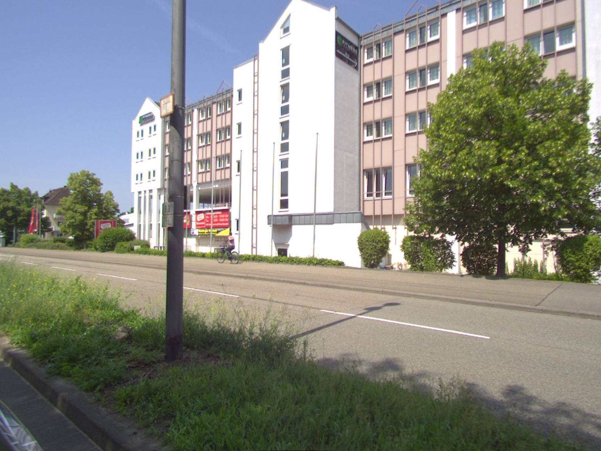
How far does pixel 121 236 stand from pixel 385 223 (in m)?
25.3

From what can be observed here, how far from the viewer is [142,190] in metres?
49.6

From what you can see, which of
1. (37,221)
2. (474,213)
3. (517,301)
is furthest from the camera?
(37,221)

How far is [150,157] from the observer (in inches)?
1910

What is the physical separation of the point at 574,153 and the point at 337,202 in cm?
1595

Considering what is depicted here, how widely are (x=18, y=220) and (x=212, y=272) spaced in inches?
2425

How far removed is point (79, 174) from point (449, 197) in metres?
42.0

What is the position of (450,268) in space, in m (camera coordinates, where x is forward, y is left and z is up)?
(15.43, -6.14, -1.70)

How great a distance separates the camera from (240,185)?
32.5 m

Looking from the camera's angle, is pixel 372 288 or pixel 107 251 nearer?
pixel 372 288

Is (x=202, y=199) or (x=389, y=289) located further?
(x=202, y=199)

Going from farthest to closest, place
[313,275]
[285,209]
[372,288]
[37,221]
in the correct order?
1. [37,221]
2. [285,209]
3. [313,275]
4. [372,288]

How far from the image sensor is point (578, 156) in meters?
11.4

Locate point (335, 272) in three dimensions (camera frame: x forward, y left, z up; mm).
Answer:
(16377, -1546, -2006)

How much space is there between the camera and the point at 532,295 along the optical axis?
1032 centimetres

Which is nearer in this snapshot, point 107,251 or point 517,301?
point 517,301

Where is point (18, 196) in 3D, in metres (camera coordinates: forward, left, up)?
(63.17, 47.94, 4.84)

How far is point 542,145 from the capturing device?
14.0 metres

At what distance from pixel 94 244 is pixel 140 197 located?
14.0 m

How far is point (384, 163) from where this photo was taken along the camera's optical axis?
27.2 m

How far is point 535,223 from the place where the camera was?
43.7ft

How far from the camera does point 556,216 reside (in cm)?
1210

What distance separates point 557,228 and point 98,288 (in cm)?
1513
